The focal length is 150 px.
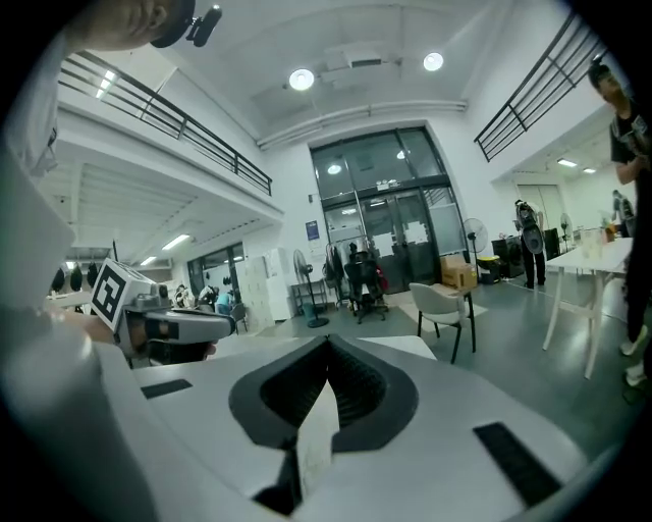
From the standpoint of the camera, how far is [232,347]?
0.658 metres

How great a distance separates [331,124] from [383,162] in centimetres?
170.7

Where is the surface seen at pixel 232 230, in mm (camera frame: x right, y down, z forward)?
(-2570, -800, 3727)

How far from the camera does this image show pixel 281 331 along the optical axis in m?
2.550

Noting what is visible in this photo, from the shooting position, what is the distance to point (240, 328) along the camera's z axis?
3.405 m

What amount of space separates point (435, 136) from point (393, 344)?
4900 mm

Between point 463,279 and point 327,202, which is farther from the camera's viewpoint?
point 327,202

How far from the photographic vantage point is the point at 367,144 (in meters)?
3.483

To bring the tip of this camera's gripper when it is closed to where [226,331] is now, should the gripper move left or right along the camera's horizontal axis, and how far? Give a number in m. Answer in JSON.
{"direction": "left", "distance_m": 0.115}

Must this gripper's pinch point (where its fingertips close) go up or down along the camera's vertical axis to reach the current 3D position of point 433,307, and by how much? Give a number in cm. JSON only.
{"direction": "down", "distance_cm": 30.5}

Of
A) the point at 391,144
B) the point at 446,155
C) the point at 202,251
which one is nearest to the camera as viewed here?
the point at 446,155

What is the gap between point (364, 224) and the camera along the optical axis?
11.554 ft

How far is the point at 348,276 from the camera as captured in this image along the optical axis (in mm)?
2405

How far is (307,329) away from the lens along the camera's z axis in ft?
8.097

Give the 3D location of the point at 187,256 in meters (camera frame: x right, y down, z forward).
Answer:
(-4.541, -0.136, 3.972)

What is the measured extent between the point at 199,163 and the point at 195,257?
4141mm

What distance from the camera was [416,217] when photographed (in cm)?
327.4

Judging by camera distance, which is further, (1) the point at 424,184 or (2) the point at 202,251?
(2) the point at 202,251

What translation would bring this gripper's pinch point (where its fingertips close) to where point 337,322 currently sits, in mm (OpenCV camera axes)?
(170, 1015, 2432)

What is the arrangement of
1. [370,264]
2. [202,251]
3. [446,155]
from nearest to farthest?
1. [370,264]
2. [446,155]
3. [202,251]

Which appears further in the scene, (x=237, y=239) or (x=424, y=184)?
(x=237, y=239)

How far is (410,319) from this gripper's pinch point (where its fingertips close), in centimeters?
236.9

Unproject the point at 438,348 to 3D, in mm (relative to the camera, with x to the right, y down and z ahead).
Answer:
(1079, 858, 1198)

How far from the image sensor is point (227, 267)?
4.070 metres

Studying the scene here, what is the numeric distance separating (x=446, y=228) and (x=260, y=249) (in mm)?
4614

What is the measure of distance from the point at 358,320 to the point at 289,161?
13.390 feet

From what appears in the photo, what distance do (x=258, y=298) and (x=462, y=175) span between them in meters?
5.640
